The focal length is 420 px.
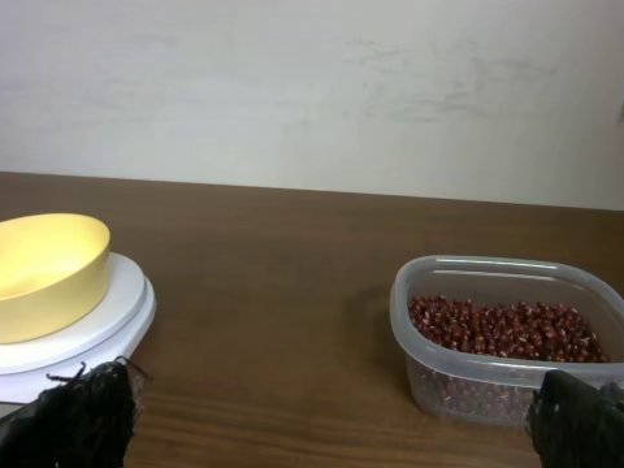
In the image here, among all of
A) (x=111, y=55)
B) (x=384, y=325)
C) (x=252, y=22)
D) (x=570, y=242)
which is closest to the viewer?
(x=384, y=325)

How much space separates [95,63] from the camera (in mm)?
592

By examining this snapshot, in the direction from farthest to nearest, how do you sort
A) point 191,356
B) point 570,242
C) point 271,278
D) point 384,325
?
point 570,242
point 271,278
point 384,325
point 191,356

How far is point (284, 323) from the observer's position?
37.4 centimetres

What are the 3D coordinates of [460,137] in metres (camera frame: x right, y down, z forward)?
(0.205, -0.133, 0.567)

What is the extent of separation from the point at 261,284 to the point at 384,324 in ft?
0.42

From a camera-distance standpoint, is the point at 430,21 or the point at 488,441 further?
the point at 430,21

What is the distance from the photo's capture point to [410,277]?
0.31 meters

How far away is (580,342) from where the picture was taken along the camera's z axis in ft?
0.94

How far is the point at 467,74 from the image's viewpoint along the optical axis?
1.732 feet

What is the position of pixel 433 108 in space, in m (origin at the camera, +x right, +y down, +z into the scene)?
(0.163, -0.168, 0.554)

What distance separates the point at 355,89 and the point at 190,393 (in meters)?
0.42

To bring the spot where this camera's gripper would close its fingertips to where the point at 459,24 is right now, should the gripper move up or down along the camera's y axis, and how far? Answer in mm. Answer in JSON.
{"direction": "up", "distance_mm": 291}

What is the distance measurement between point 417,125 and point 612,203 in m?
0.31

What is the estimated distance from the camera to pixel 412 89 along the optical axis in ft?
1.79

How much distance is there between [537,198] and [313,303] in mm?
396

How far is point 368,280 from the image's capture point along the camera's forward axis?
0.43 m

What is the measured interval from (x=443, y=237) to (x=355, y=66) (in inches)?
9.72

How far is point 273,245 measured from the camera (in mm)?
493

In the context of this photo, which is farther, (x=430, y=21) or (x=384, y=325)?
(x=430, y=21)

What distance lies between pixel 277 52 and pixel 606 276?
1.554 ft

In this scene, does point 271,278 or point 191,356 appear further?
point 271,278

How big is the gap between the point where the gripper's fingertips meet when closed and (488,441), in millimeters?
230

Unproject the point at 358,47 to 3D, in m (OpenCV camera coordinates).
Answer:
(0.059, -0.237, 0.532)

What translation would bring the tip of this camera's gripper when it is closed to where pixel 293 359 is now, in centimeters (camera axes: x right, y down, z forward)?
(-2.0, 6.5, 24.1)

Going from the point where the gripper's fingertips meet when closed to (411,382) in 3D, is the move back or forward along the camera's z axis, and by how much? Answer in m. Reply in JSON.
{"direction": "forward", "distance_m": 0.194}

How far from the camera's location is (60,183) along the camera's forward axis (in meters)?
0.65
